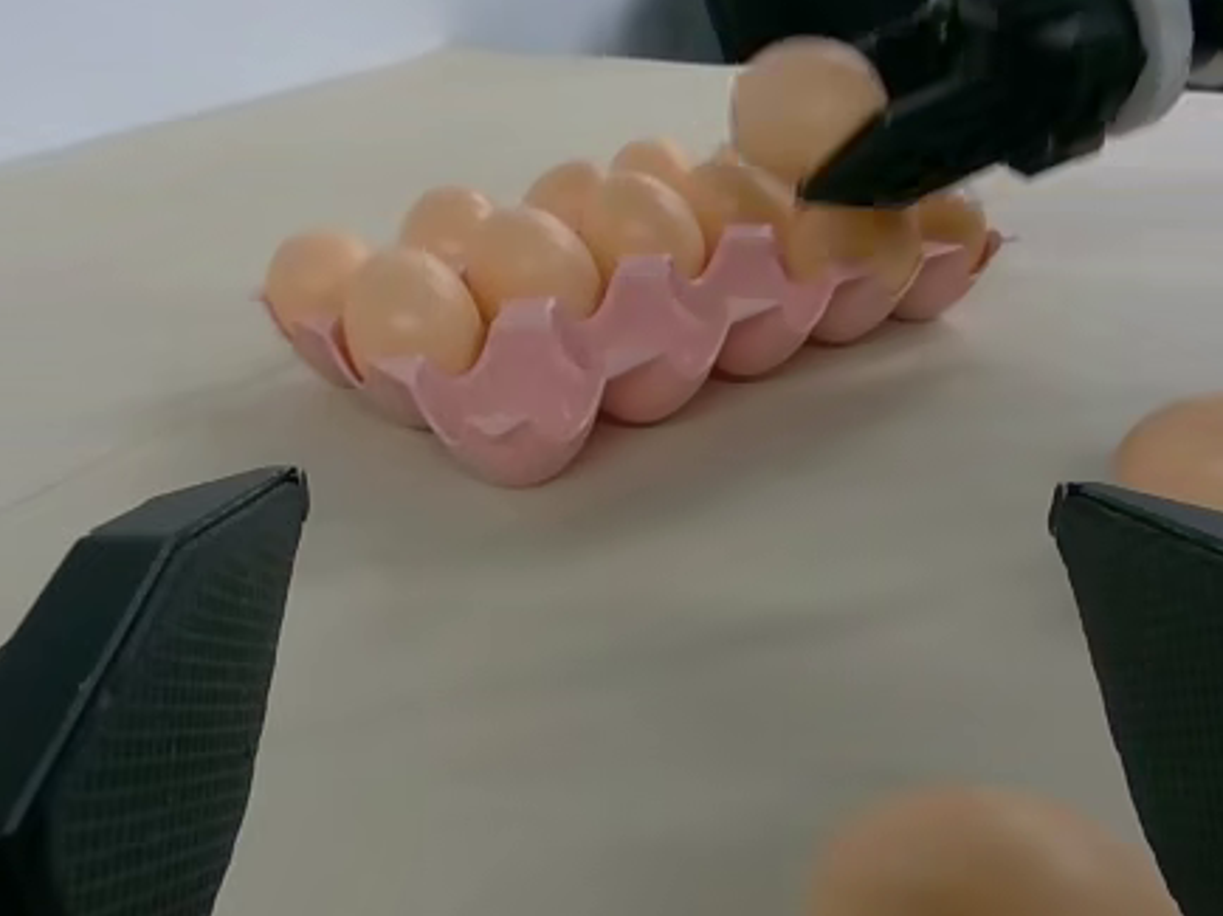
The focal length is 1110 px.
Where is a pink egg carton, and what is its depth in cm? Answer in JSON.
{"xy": [556, 373], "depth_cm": 28.9}
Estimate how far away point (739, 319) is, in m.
0.314
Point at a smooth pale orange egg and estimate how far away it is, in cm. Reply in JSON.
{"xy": [531, 255], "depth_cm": 31.6}
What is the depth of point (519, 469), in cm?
28.6
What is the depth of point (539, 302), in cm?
29.8
